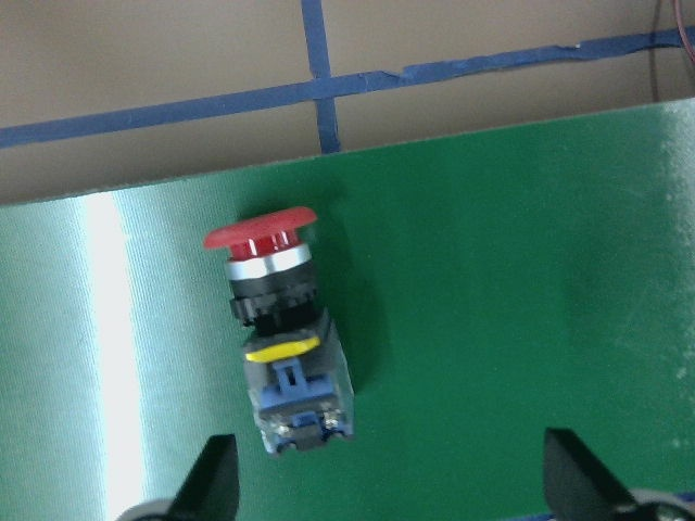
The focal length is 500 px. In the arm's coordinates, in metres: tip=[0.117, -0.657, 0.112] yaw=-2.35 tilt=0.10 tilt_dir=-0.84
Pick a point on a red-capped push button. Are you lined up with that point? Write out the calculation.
Red-capped push button: pixel (276, 337)
Spot straight below the gripper: (380, 408)
Gap right in the image ~ -0.036 m
Gap up in the image ~ 0.033 m
Image right, in the arm's axes = (cos(yaw), sin(yaw)) = (cos(-2.35), sin(-2.35)) = (-0.703, -0.711)
Image up, in the arm's axes = (-sin(yaw), cos(yaw)) = (0.711, -0.703)
Move = gap right * image right + gap up * image up = -0.036 * (-0.703, -0.711) + 0.033 * (0.711, -0.703) = (0.049, 0.002) m
New position = tip + move = (0.117, -0.657) + (0.049, 0.002) = (0.166, -0.655) m
Length of the move = sqrt(0.049**2 + 0.002**2) = 0.049 m
Lined up (within 0.02 m)? 0.049 >= 0.02, so no
